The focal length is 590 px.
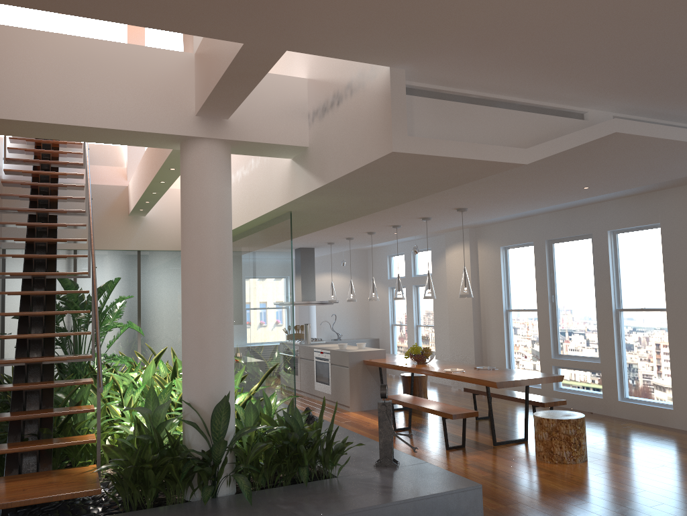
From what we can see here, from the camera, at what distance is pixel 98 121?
3480mm

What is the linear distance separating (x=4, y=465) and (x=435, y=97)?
11.7 feet

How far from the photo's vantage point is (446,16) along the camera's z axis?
8.26ft

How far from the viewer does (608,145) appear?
404cm

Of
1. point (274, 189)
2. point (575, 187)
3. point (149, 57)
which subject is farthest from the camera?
point (575, 187)

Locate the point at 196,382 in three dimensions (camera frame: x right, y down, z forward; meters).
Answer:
(-0.90, 0.76, 3.65)

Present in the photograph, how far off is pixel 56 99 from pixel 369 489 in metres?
2.94

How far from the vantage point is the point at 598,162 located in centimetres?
453

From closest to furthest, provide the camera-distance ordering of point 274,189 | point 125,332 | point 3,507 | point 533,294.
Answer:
1. point 3,507
2. point 274,189
3. point 125,332
4. point 533,294

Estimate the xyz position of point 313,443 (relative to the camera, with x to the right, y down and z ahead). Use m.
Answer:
(-0.19, 1.18, 3.79)

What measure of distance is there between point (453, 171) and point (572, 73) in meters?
0.82

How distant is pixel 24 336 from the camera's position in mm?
4394

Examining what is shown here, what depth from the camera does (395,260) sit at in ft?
41.1

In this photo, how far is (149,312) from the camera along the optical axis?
7.70 m

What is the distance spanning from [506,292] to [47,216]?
21.6ft

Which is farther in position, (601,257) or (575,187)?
(601,257)

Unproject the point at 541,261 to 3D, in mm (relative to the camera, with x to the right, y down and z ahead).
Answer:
(2865, 53, 8597)

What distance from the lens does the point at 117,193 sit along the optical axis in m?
7.57

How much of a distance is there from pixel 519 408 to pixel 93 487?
6282 millimetres

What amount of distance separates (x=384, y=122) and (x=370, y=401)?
6019 millimetres

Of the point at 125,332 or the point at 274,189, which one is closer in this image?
the point at 274,189

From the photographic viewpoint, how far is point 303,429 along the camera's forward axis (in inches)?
156
